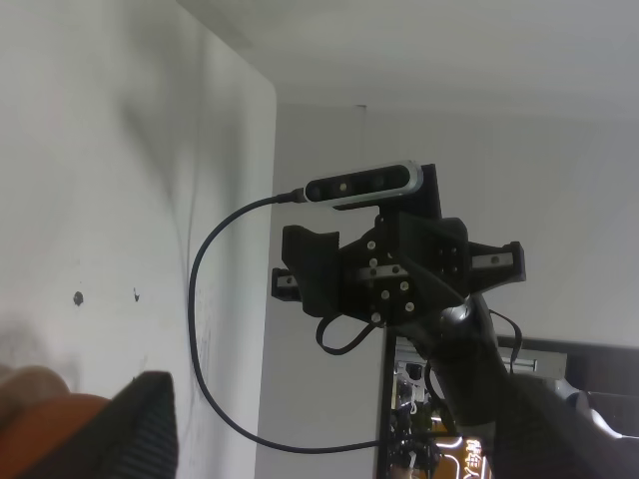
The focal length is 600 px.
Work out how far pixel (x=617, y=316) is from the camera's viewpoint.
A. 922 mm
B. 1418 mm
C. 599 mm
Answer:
C. 599 mm
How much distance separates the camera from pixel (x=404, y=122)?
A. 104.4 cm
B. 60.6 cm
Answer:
B. 60.6 cm
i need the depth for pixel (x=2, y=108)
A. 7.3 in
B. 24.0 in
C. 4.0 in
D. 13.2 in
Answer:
A. 7.3 in
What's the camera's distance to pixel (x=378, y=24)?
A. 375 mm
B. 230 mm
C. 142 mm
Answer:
A. 375 mm
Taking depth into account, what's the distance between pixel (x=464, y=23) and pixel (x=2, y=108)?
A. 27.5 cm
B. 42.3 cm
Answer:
A. 27.5 cm
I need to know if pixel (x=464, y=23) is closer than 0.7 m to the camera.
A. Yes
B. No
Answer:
A. Yes
